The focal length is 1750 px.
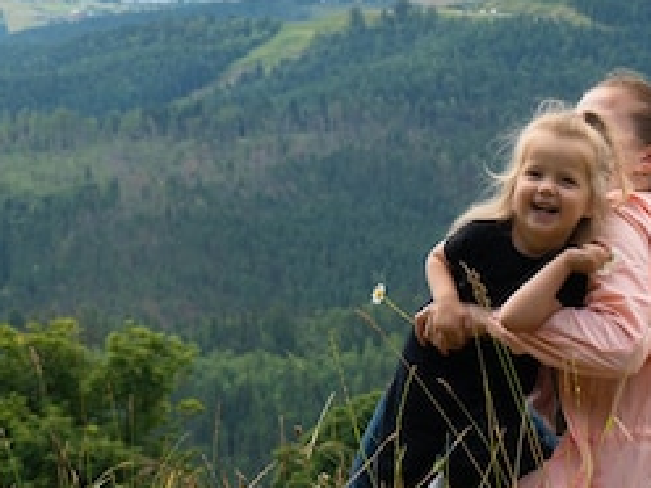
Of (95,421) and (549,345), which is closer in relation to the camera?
(549,345)

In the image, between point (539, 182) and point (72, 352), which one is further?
point (72, 352)

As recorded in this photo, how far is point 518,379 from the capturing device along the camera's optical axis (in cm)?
647

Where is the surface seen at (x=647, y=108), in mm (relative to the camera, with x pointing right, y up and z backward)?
(1315, 552, -7135)

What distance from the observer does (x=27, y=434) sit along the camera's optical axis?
27.8 metres

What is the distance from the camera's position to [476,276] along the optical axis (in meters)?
6.13

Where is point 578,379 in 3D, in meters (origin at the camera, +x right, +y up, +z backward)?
(0.93, -0.50, -6.47)

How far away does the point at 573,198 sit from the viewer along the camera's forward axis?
6209 millimetres

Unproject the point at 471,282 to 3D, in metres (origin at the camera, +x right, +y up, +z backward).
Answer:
(0.54, -0.14, -6.48)

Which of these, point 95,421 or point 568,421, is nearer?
point 568,421

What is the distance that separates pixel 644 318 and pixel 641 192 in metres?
0.92

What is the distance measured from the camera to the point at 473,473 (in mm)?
6497

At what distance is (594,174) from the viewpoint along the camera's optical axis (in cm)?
623

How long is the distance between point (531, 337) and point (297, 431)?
3.46 feet

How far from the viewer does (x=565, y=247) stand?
637 centimetres

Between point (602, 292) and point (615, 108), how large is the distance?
1221 mm

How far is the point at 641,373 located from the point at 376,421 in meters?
1.01

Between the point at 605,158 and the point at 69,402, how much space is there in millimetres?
25618

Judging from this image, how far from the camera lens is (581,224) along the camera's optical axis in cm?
638

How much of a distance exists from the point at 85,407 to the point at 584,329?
24629 mm
